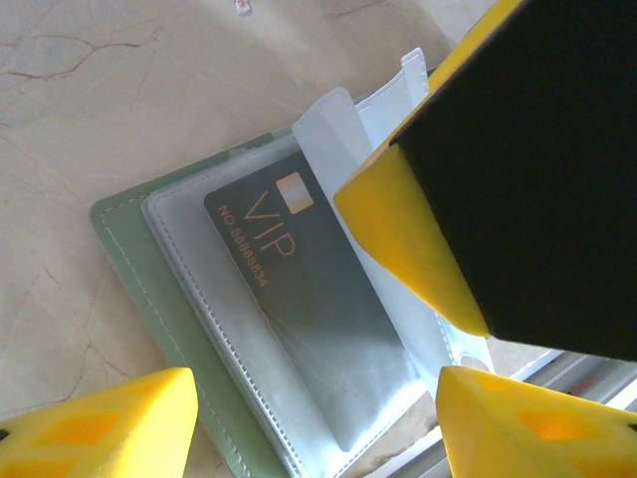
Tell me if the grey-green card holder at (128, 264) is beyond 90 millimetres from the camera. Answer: yes
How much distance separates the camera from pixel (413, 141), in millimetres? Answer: 50 millimetres from the camera.
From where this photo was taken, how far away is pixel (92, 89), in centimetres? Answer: Around 10.8 centimetres.
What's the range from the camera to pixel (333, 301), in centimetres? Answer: 12.4 centimetres or so.
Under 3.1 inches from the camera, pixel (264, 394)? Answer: no
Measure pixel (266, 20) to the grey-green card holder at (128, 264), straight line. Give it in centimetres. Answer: Roughly 9.0 centimetres in a straight line.
